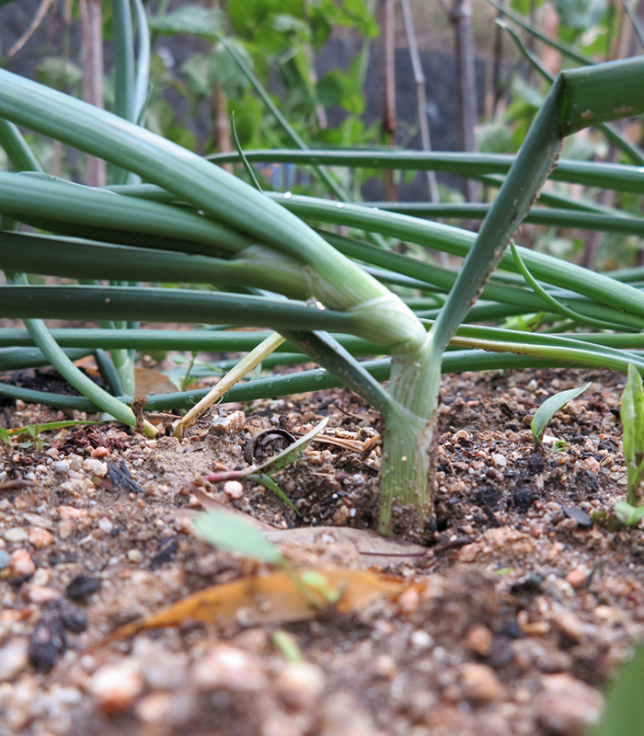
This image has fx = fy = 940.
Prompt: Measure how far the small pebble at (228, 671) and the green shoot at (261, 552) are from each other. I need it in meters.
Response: Around 0.020 meters

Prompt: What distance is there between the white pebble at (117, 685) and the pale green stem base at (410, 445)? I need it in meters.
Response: Around 0.091 meters

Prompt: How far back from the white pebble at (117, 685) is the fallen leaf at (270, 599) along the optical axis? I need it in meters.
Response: Around 0.024 meters

